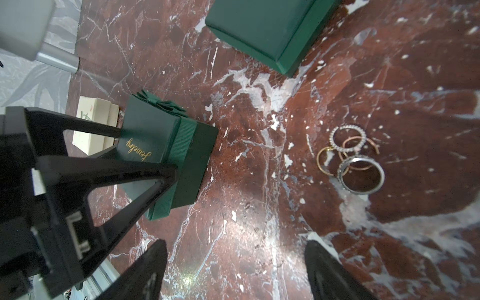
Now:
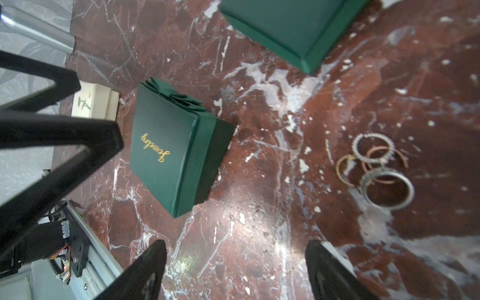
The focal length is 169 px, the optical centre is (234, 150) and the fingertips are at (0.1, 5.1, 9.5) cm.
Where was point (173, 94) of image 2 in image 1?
[159, 101]
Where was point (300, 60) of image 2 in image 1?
[275, 62]
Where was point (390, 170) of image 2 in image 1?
[362, 157]
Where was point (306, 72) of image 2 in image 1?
[283, 73]
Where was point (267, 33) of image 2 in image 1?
[245, 42]
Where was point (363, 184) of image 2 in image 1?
[340, 173]
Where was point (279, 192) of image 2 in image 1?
[266, 187]
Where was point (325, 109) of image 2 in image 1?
[304, 106]
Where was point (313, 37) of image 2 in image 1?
[284, 42]
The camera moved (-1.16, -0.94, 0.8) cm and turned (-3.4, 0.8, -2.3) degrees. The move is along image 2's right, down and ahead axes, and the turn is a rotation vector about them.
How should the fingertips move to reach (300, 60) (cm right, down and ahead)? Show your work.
In image 1: (275, 62)
Lens distortion: small
Without the rotation = (275, 62) rotated by (3.4, -0.8, 2.3) degrees = (278, 51)
Disparity in x = 278 - 300 = -22 px
Pixels from centre = 278 - 234 = 44 px
Depth = (focal length * move right - pixels from centre * move ahead) / disparity = (169 * (-1.16) - 44 * 0.8) / (-22) = (-196.04 - 35.2) / (-22) = -231.24 / (-22) = 10.5 cm
Right of the camera ~ 4.1 cm
Down from the camera ~ -5.2 cm
From the fingertips = (right, down, depth) - fingertips = (4.1, -5.2, 10.5) - (0.1, 5.1, 9.5) = (4.0, -10.3, 1.0) cm
Between the fingers? no
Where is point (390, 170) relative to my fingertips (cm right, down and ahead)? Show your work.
In image 1: (362, 157)
Lens distortion: small
Without the rotation = (362, 157) rotated by (3.4, -0.8, 2.3) degrees = (358, 152)
Disparity in x = 358 - 390 = -32 px
Pixels from centre = 358 - 234 = 124 px
Depth = (focal length * move right - pixels from centre * move ahead) / disparity = (169 * (-1.16) - 124 * 0.8) / (-32) = (-196.04 - 99.2) / (-32) = -295.24 / (-32) = 9.2 cm
Right of the camera = (x - centre x) * depth / focal length = (390 - 234) * 9.2 / 169 = 8.5 cm
Down from the camera = (y - centre y) * depth / focal length = (170 - 150) * 9.2 / 169 = 1.1 cm
From the fingertips = (right, down, depth) - fingertips = (8.5, 1.1, 9.2) - (0.1, 5.1, 9.5) = (8.4, -4.0, -0.3) cm
Between the fingers? no
